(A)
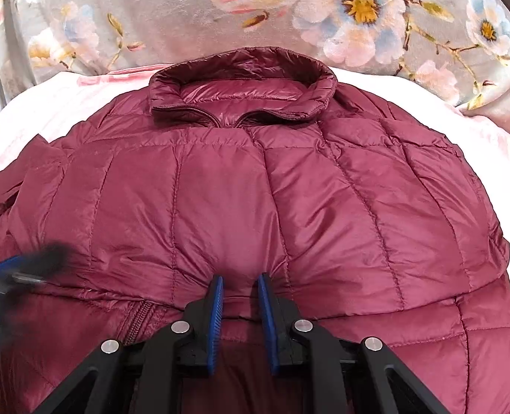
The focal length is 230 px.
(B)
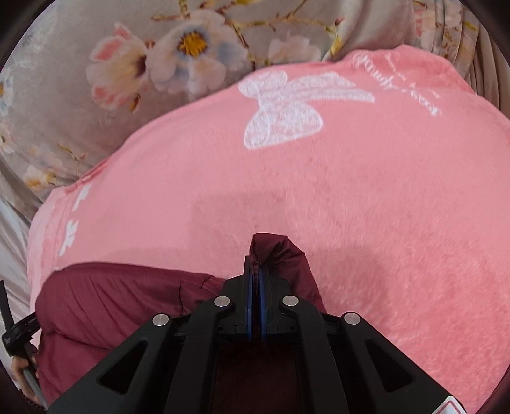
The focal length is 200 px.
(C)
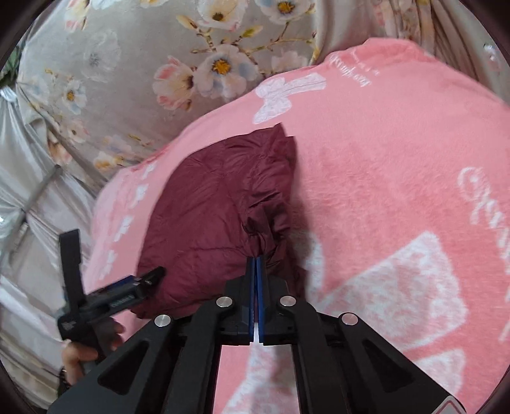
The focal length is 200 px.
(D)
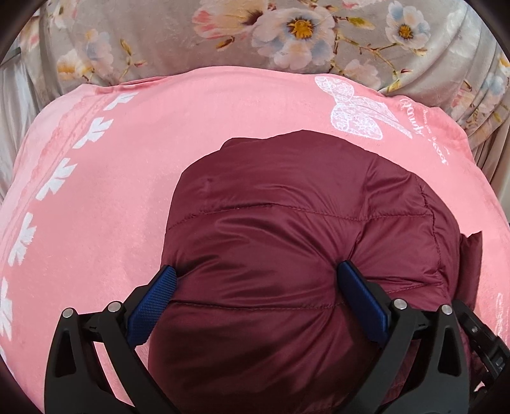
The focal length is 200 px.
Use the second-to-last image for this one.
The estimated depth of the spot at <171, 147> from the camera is 0.709 meters.
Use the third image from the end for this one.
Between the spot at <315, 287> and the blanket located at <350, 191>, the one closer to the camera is the spot at <315, 287>.
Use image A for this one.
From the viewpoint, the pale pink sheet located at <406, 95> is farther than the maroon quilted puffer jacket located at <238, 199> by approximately 0.185 meters.
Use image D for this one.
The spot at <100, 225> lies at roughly 0.182 meters from the camera.
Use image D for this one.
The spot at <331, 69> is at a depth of 0.427 meters.
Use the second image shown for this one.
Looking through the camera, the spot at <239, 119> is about 0.291 meters away.
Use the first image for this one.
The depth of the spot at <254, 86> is 0.268 meters.
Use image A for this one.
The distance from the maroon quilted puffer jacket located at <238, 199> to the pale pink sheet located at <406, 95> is 0.406 meters.
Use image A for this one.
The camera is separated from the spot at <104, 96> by 0.357 meters.
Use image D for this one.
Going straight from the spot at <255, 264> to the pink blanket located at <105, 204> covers 0.228 meters.
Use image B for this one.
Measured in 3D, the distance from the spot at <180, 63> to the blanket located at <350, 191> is 0.429 meters.
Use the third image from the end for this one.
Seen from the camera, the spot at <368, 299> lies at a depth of 0.101 meters.
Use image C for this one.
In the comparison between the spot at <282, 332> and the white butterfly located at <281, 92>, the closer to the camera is the spot at <282, 332>.
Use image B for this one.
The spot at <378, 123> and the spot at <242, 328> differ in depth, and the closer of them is the spot at <242, 328>.
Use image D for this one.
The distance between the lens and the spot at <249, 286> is 0.089 meters.
